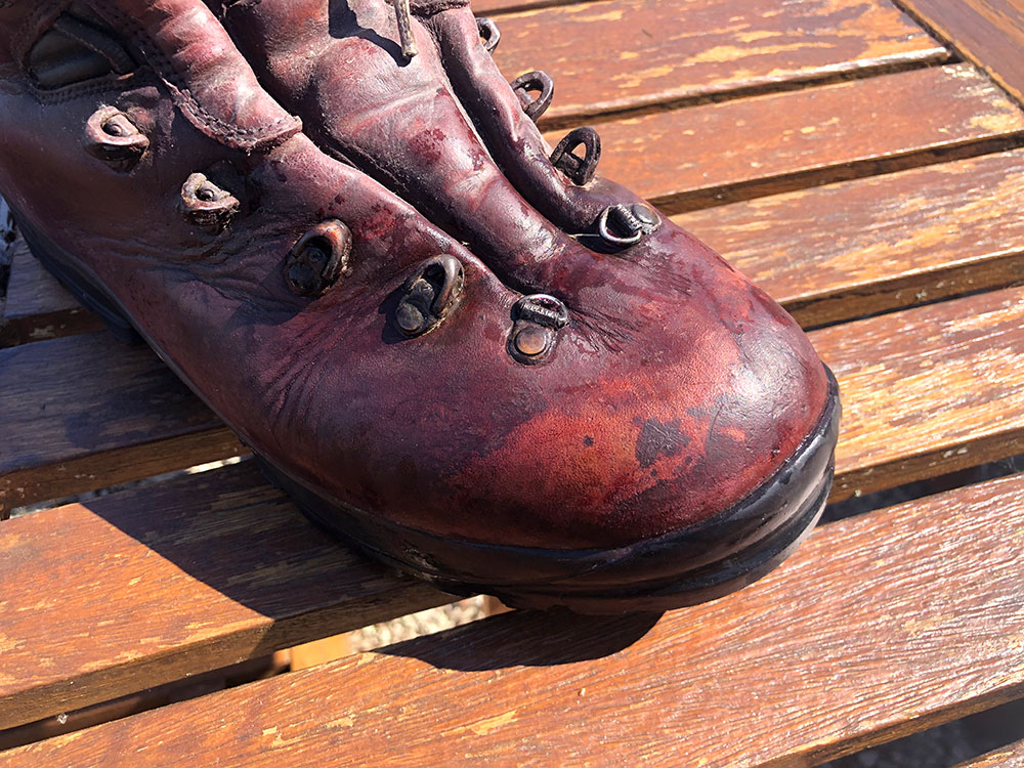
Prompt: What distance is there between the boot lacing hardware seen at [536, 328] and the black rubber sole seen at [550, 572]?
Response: Straight-line distance, the boot lacing hardware seen at [536, 328] to the black rubber sole seen at [550, 572]: 6.2 cm.

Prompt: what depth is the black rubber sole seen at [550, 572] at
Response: The distance from the camera to the black rubber sole seen at [550, 572] is 34.2 cm.

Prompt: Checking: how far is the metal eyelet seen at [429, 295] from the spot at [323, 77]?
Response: The actual distance between the metal eyelet seen at [429, 295] and the spot at [323, 77] is close to 6.3 cm.

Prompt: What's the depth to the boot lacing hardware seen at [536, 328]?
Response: The boot lacing hardware seen at [536, 328] lies at roughly 33.8 cm from the camera.

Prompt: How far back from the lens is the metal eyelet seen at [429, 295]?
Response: The depth of the metal eyelet seen at [429, 295] is 34.1 cm.

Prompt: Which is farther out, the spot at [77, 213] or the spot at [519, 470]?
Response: From the camera's viewpoint, the farther of the spot at [77, 213] and the spot at [519, 470] is the spot at [77, 213].

